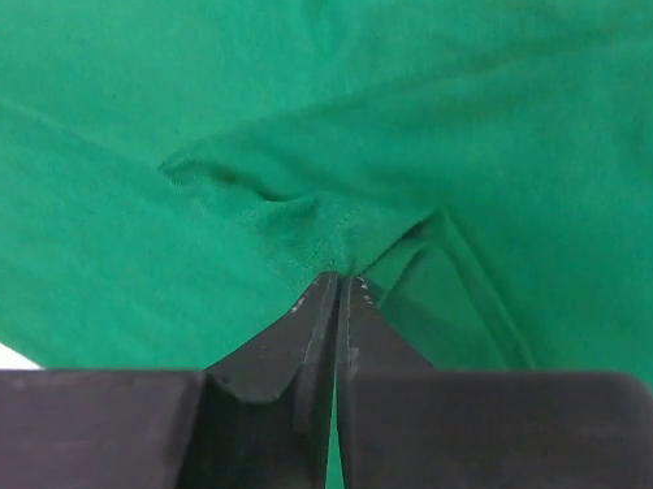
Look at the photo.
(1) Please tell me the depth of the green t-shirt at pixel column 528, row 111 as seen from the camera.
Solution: Depth: 12.8 cm.
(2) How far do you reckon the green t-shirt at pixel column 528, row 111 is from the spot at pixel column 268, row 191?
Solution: Estimated: 7.8 cm.
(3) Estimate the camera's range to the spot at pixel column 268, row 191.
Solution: The spot at pixel column 268, row 191 sits about 15.7 cm away.
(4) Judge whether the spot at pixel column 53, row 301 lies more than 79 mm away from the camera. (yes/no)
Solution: yes
